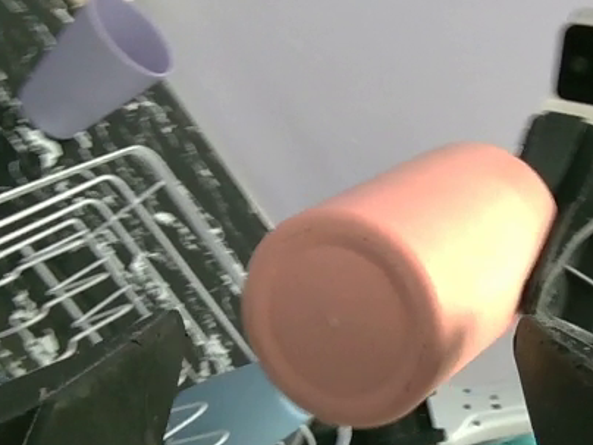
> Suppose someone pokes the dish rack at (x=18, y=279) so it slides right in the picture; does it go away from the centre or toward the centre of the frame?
toward the centre
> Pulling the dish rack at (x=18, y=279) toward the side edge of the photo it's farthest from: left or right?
right
